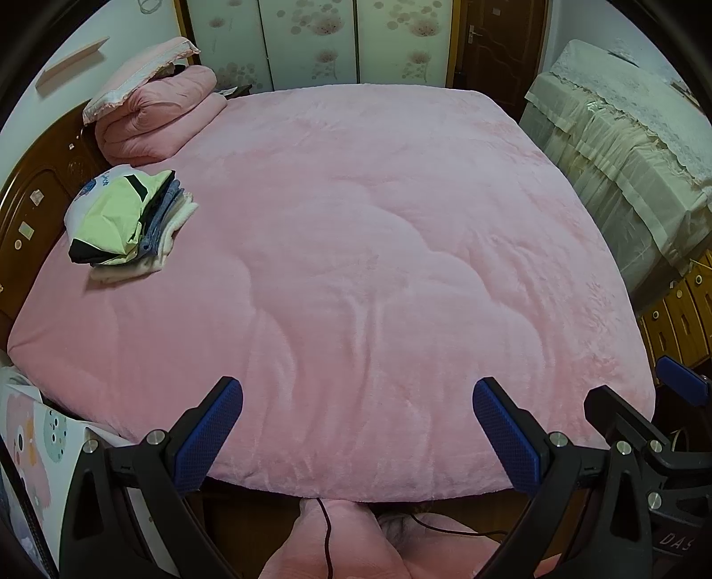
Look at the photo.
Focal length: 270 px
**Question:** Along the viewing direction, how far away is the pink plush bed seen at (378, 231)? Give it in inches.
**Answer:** 21.8 inches

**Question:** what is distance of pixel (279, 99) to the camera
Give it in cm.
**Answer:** 108.4 centimetres

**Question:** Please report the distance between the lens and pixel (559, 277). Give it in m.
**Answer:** 0.475 metres

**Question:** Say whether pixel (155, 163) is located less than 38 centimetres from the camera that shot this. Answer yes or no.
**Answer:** No

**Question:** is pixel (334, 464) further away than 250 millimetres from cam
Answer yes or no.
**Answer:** Yes

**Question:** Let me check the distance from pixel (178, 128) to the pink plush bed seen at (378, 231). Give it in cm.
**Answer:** 109.9 centimetres

